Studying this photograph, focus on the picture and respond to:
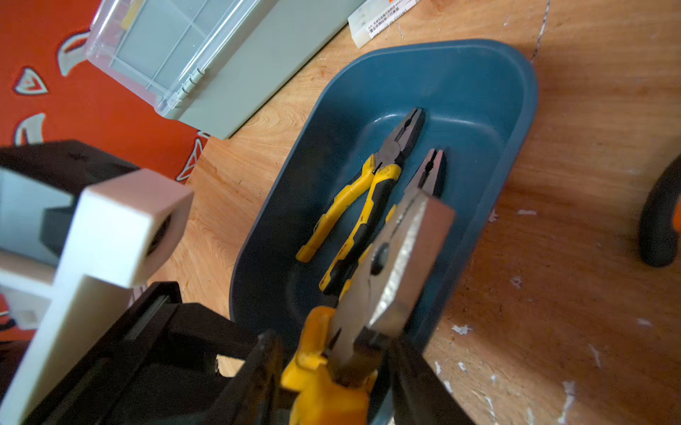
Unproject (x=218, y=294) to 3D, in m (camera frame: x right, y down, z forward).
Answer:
(-0.162, 0.114, 0.334)

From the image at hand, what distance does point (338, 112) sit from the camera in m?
0.24

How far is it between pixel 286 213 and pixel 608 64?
262mm

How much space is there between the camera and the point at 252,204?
1.162 feet

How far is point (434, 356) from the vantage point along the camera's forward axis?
0.533 feet

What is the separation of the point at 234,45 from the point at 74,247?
0.34 metres

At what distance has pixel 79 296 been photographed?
3.15 inches

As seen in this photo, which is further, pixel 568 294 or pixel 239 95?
pixel 239 95

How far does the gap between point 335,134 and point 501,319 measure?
20.2cm

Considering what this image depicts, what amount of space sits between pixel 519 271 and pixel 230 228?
0.35 m

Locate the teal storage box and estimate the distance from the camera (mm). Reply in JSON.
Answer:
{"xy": [460, 80], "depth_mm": 174}

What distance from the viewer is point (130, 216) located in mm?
77

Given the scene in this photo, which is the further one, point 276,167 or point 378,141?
point 276,167

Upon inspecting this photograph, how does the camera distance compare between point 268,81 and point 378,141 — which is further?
point 268,81

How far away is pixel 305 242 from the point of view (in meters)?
0.26

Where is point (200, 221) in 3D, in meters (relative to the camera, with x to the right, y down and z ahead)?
(-0.246, 0.023, 0.441)

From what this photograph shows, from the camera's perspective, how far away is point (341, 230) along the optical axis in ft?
0.79

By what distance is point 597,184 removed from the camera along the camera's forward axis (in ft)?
0.47
